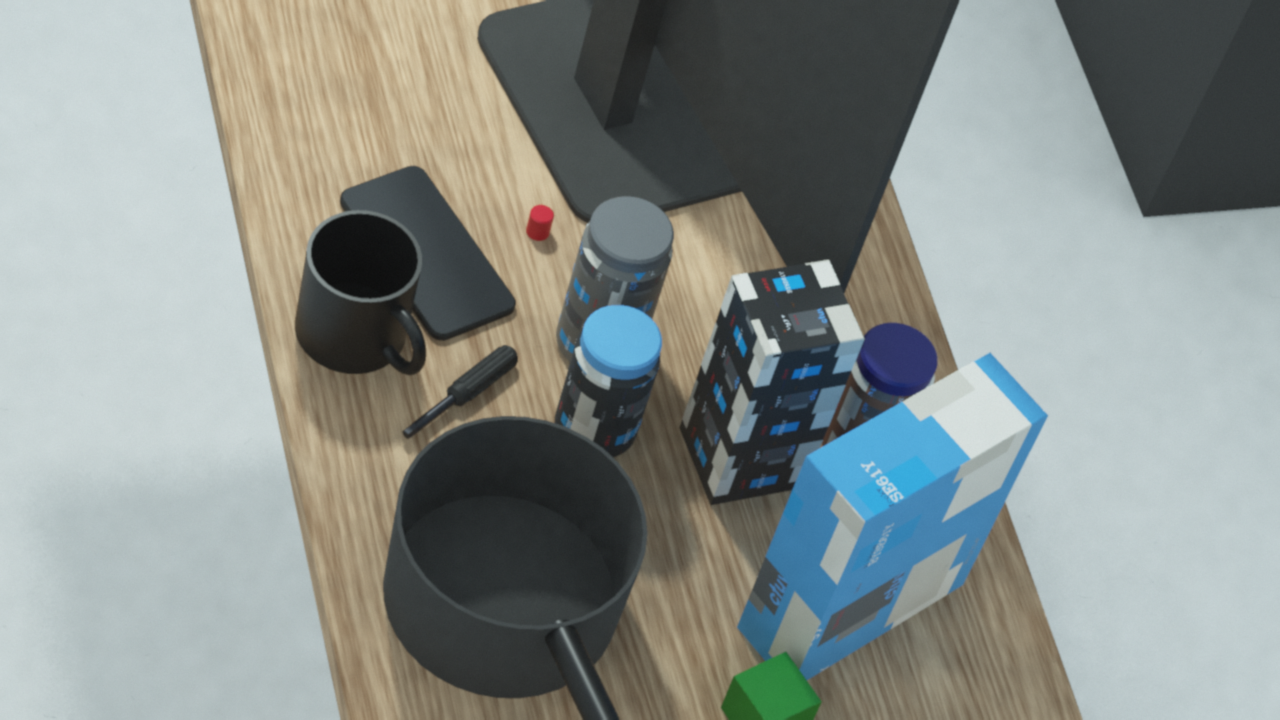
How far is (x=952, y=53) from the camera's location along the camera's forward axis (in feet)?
12.466

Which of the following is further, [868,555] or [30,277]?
[30,277]

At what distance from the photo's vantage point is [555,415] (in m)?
2.283

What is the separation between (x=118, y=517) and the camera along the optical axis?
3201 millimetres

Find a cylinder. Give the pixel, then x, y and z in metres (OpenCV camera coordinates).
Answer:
(539, 222), at (-0.075, -0.103, 2.369)

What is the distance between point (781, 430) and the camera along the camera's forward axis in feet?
7.277

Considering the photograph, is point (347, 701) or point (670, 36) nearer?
point (347, 701)

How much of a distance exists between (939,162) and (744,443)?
1529 mm

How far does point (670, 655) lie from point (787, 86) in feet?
1.326

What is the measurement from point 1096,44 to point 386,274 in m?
1.670

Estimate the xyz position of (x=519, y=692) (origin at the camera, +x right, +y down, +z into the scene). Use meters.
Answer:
(-0.081, 0.225, 2.144)

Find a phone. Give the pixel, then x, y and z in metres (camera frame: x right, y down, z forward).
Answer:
[446, 252], at (-0.144, -0.080, 2.354)

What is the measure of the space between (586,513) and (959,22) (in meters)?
1.745

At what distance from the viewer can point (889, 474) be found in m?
2.051

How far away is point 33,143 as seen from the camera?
3.460 metres

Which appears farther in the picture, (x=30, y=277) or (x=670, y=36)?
(x=30, y=277)

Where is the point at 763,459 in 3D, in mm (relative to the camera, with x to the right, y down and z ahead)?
(87, 70, 2244)

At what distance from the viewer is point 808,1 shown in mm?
2156

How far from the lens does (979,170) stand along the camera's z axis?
3697 millimetres
